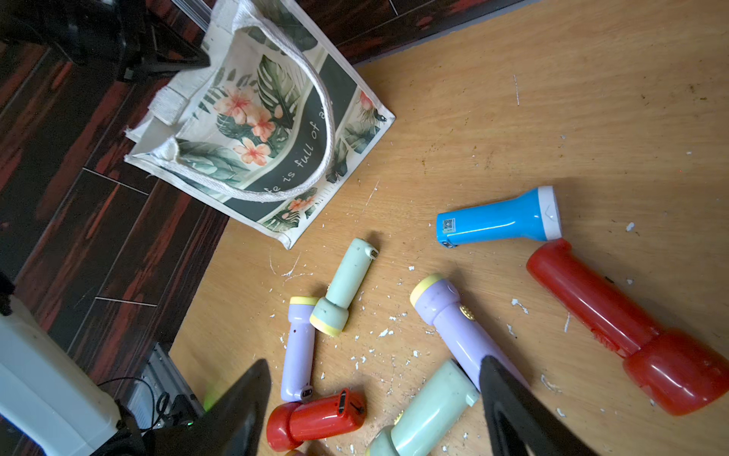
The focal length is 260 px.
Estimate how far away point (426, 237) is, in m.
0.325
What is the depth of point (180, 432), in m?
0.402
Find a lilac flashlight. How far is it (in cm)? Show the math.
Pixel: (453, 324)
Edge pixels: (451, 352), (483, 328)
Size in the image = √((483 − 451)² + (352 − 328)²) = 40 px
Physical size ≈ 3.6 cm
Depth = focal length × physical size ÷ size in the image = 260 × 3.6 ÷ 40 = 23.4 cm
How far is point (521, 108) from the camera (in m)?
0.317
